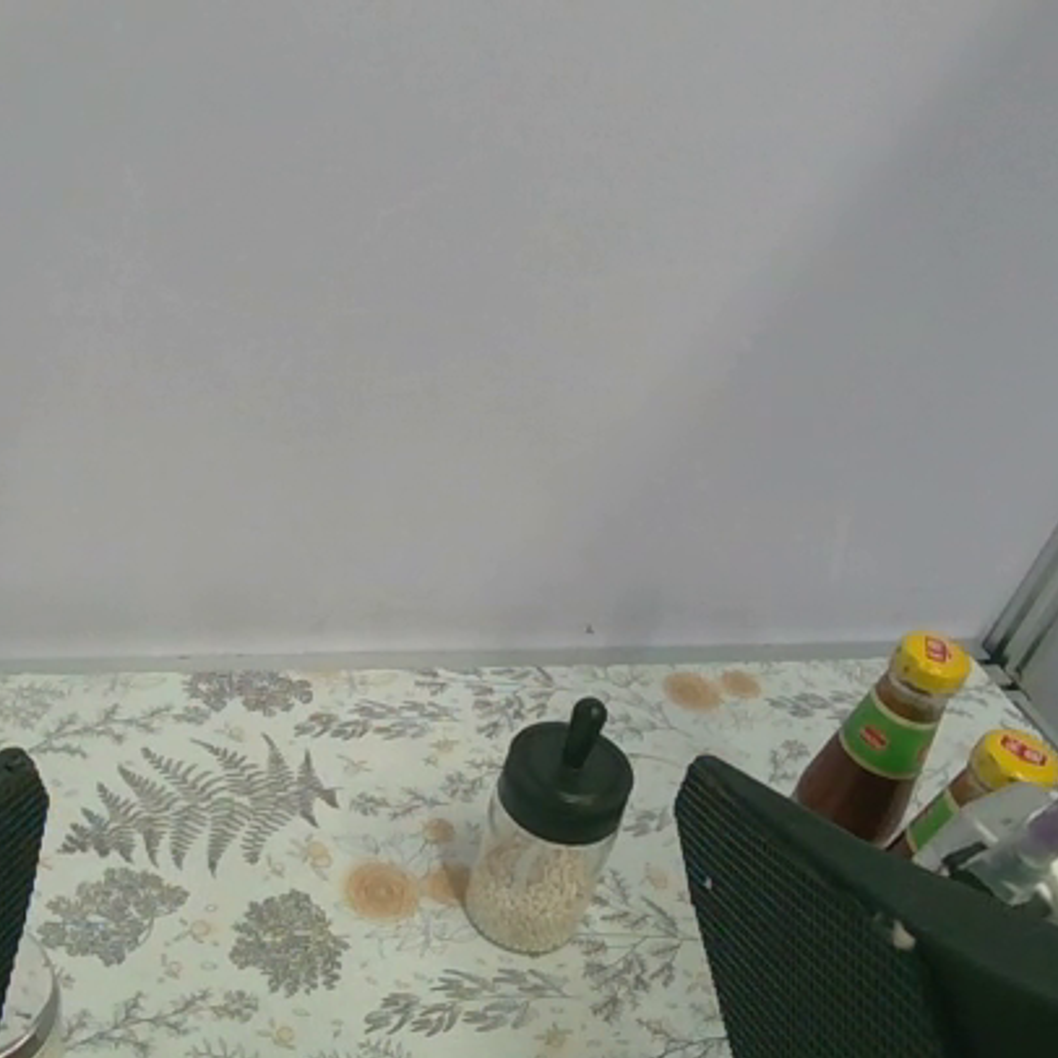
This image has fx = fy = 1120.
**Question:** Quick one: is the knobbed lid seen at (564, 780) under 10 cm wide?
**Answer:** Yes

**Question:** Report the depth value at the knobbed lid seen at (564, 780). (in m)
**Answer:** Roughly 0.530 m.

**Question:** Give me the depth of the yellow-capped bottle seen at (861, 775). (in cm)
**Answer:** 54.5 cm.

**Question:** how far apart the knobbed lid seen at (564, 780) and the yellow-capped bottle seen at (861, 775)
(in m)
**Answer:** Estimated: 0.149 m.

